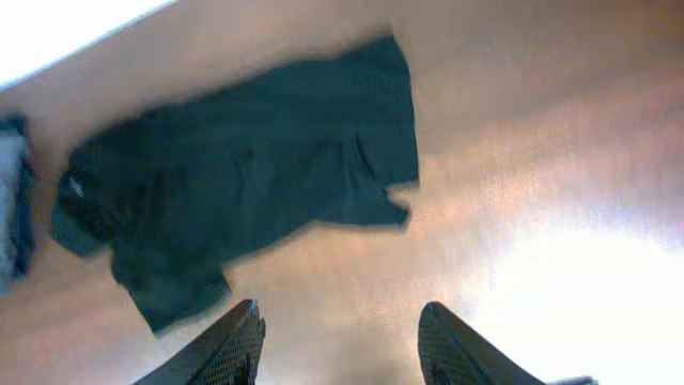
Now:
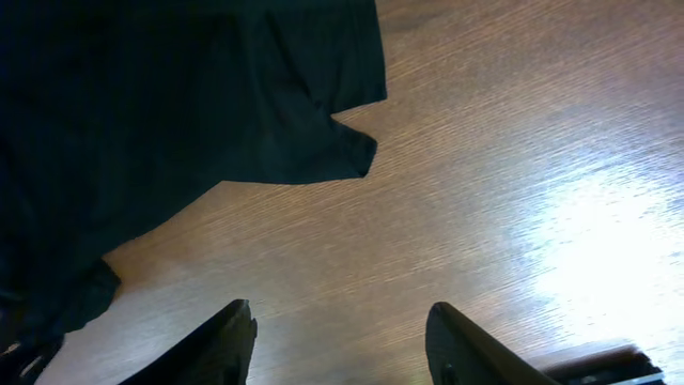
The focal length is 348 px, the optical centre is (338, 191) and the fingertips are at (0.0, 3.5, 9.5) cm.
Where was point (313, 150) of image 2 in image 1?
[373, 206]
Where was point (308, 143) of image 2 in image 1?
[370, 202]
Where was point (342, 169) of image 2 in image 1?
[389, 220]
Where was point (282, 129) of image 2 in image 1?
[356, 192]
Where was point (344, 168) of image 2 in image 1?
[390, 219]
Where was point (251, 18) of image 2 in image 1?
[347, 136]
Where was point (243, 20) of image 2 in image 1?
[342, 137]
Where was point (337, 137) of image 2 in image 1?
[387, 198]
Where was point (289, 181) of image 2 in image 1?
[356, 221]
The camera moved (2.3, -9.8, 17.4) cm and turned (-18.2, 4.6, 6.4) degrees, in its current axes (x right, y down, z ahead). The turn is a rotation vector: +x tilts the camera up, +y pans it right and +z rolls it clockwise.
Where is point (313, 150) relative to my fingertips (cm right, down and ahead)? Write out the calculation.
In image 1: (373, 206)
Lens distortion: small
Corrected for the turn = (373, 206) rotated by (18.2, -4.6, -6.4) degrees = (341, 91)
Parallax in y = 91 − 150 = -59 px
Pixels from centre = 91 − 191 = -100 px
Depth = (focal length × move down − pixels from centre × move ahead) ÷ parallax = (348 × (-9.8) − (-100) × 17.4) ÷ (-59) = (-3410.4 − (-1740)) ÷ (-59) = -1670.4 ÷ (-59) = 28.3 cm
Right of the camera = (x − centre x) × depth ÷ focal length = (313 − 338) × 28.3 ÷ 348 = -2.0 cm
Down from the camera = (y − centre y) × depth ÷ focal length = (150 − 191) × 28.3 ÷ 348 = -3.3 cm
From the fingertips = (right, down, depth) − fingertips = (-2.0, -3.3, 28.3) − (0.0, 3.5, 9.5) = (-2.0, -6.8, 18.8) cm
Would closing now pinch that exact spot? no
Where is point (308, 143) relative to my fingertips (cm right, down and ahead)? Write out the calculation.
In image 1: (370, 202)
Lens distortion: small
Corrected for the turn = (370, 202) rotated by (18.2, -4.6, -6.4) degrees = (337, 87)
Parallax in y = 87 − 143 = -56 px
Pixels from centre = 87 − 191 = -104 px
Depth = (focal length × move down − pixels from centre × move ahead) ÷ parallax = (348 × (-9.8) − (-104) × 17.4) ÷ (-56) = (-3410.4 − (-1809.6)) ÷ (-56) = -1600.8 ÷ (-56) = 28.6 cm
Right of the camera = (x − centre x) × depth ÷ focal length = (308 − 338) × 28.6 ÷ 348 = -2.5 cm
Down from the camera = (y − centre y) × depth ÷ focal length = (143 − 191) × 28.6 ÷ 348 = -3.9 cm
From the fingertips = (right, down, depth) − fingertips = (-2.5, -3.9, 28.6) − (0.0, 3.5, 9.5) = (-2.5, -7.4, 19.1) cm
Would closing now pinch that exact spot? no
